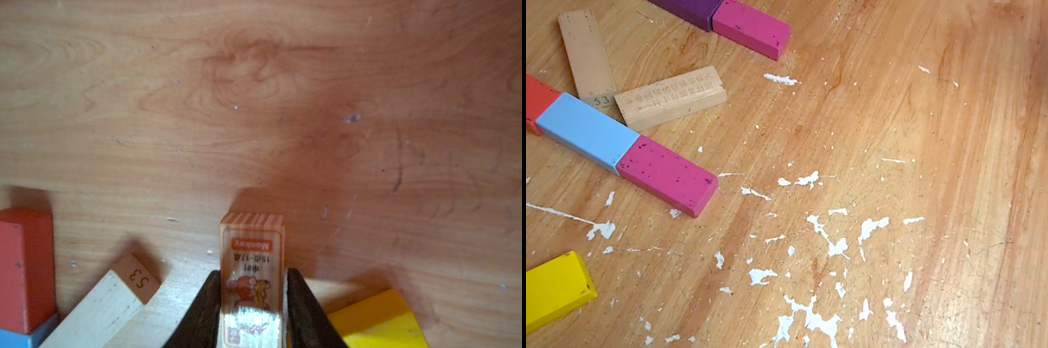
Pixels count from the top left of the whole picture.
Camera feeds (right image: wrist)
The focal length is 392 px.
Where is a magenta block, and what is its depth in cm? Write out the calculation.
Pixel: (751, 27)
Endpoints: (715, 11), (786, 45)
Span in pixels = sqrt((786 - 715)**2 + (45 - 11)**2) = 79 px
Real span ~ 6.4 cm
Distance = focal length * real span / span in pixels = 392 * 6.4 / 79 = 31.8 cm
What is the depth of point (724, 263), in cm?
27.0
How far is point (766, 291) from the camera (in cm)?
26.9
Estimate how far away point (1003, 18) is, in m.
0.433
